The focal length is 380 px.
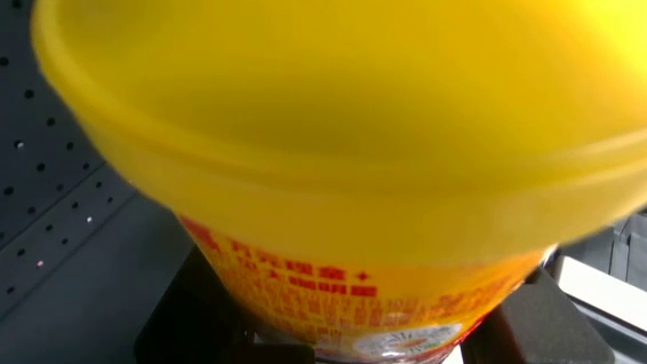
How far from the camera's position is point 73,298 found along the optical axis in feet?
0.97

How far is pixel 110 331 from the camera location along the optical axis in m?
0.28

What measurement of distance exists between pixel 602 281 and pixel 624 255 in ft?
0.20

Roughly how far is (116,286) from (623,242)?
1.906ft

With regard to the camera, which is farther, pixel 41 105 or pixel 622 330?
pixel 622 330

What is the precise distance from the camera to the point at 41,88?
252 millimetres

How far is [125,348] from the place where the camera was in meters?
0.28

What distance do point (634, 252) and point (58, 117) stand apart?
2.081ft

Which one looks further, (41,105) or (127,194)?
(127,194)

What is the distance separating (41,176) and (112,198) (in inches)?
2.78

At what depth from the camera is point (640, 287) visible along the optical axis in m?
0.45

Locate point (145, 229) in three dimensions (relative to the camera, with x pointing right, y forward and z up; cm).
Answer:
(-16.1, 33.7, -4.3)

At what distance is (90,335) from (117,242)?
8.0 centimetres

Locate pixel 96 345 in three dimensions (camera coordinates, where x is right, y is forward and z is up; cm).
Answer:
(-17.1, 27.7, -12.3)

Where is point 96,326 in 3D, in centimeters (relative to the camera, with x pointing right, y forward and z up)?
(-17.6, 28.6, -11.2)

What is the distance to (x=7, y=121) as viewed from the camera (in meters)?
0.24

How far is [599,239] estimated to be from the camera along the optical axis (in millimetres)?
472

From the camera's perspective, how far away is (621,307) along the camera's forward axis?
424mm

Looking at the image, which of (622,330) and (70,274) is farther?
(622,330)

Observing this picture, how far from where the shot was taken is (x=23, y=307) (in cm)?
29.0

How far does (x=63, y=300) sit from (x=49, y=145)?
0.12m
